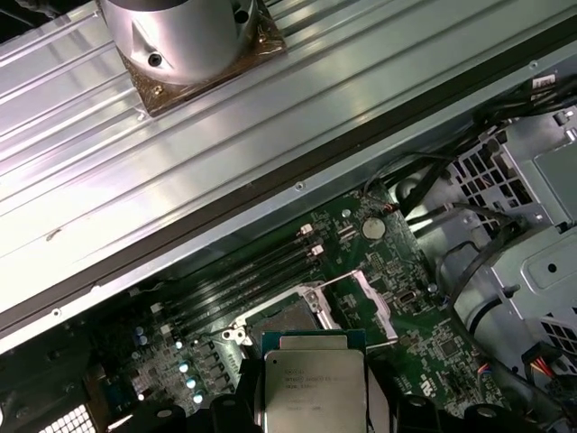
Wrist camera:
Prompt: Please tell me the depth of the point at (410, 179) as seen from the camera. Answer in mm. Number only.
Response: 346

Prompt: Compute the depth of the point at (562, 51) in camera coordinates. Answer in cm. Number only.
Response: 18.5

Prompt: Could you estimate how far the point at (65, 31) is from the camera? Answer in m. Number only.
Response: 0.400

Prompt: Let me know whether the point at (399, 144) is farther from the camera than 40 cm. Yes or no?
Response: No.

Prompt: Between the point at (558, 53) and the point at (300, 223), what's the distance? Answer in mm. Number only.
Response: 213

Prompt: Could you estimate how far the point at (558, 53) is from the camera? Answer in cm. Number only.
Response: 18.5

